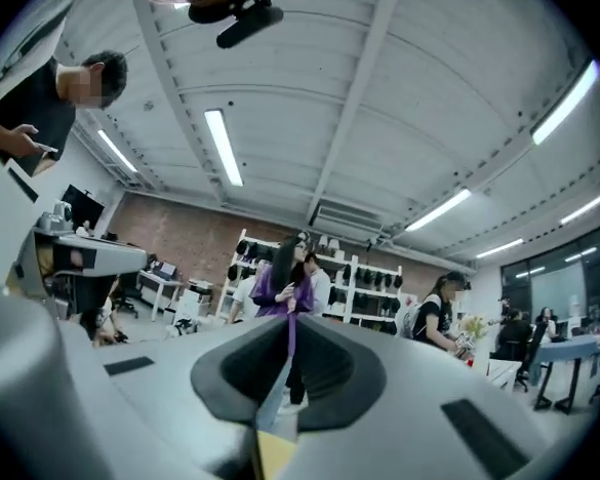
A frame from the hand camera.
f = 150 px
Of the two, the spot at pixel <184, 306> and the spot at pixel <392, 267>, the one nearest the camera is the spot at pixel <184, 306>.
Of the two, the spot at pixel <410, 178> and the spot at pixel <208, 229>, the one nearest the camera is the spot at pixel <410, 178>.
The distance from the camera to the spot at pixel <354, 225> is 2.84 m.
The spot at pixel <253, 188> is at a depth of 2.91 m.
